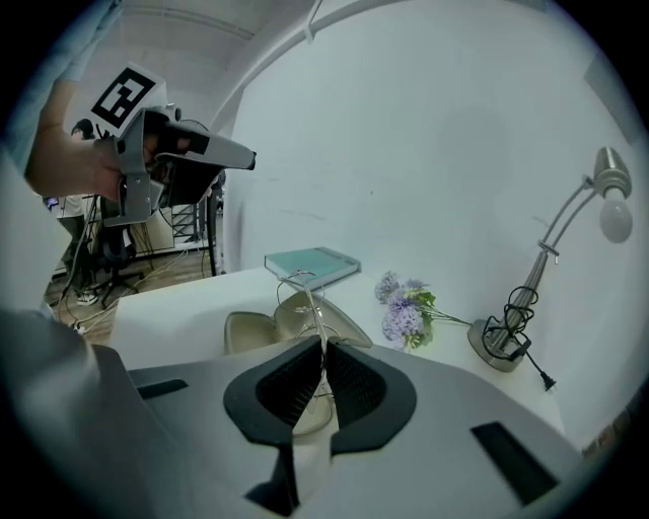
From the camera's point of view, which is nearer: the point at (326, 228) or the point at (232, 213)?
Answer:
The point at (326, 228)
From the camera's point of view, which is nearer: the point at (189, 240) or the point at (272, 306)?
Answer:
The point at (272, 306)
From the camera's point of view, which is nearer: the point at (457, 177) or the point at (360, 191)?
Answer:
The point at (457, 177)
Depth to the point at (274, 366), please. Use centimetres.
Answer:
Roughly 6.4 centimetres
